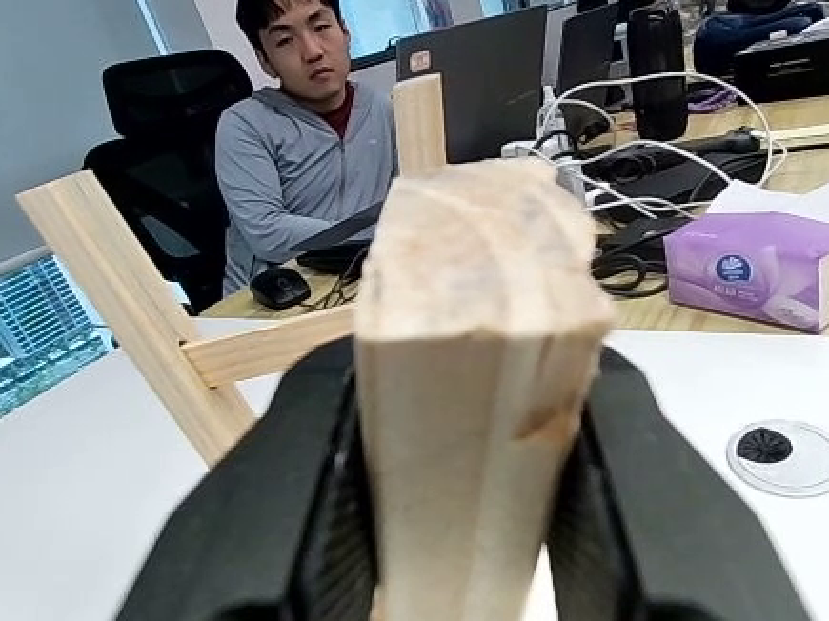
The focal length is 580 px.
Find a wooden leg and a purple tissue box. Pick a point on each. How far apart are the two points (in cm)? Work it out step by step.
Wooden leg: pixel (485, 317), depth ≈ 6.0 cm
Purple tissue box: pixel (780, 269), depth ≈ 40.7 cm
Gap across the image ≈ 22.1 cm
Depth gap = 40.7 - 6.0 = 34.7 cm
Total distance = √(gap across the image² + depth gap²) = √(22.1² + 34.7²) = 41.1 cm
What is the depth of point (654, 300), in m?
0.490
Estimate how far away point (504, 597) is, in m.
0.082
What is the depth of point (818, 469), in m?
0.287
